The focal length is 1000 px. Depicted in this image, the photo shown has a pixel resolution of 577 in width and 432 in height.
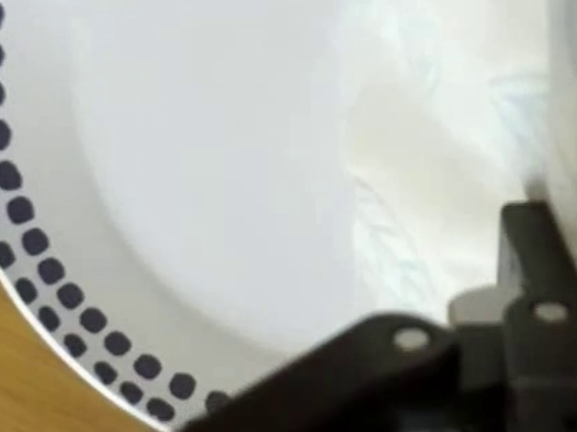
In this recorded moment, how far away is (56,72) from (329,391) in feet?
0.71

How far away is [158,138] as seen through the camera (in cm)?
31.1

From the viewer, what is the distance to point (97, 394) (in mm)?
340

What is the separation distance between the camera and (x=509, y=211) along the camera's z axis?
0.16 metres

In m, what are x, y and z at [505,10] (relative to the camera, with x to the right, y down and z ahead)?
(0.034, -0.033, 0.155)

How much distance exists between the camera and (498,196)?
16.4cm

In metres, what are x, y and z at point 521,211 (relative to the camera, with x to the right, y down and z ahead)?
(0.038, -0.001, 0.160)

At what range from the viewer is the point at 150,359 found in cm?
32.4

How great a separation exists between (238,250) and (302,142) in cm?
4.1

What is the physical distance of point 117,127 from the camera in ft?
1.02

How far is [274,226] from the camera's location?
1.048 ft

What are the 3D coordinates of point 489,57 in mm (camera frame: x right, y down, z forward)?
(33, -26, 159)

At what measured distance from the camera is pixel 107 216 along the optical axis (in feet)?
1.04

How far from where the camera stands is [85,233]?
1.038 feet

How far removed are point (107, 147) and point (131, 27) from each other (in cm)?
3.8
